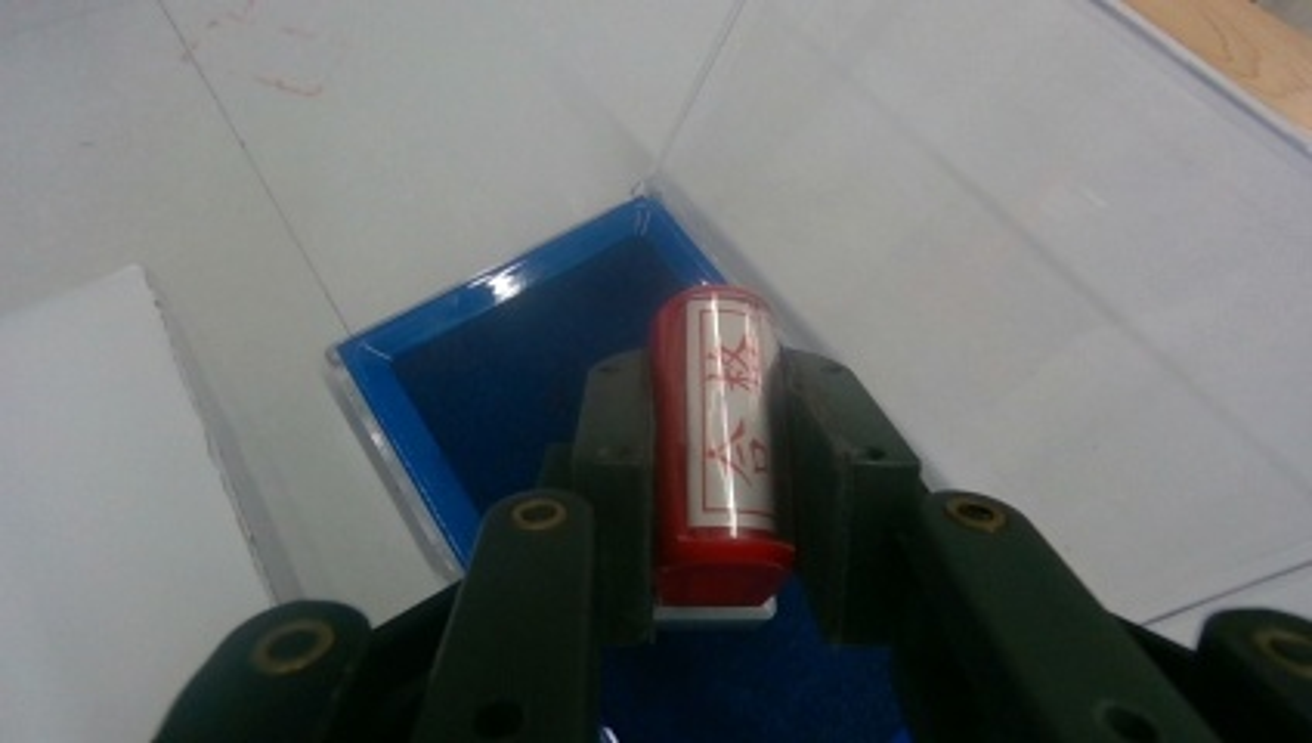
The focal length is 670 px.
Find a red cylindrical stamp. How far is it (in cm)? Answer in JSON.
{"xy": [722, 549], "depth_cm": 8.5}
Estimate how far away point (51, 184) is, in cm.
17.2
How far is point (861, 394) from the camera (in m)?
0.09
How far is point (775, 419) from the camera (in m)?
0.09
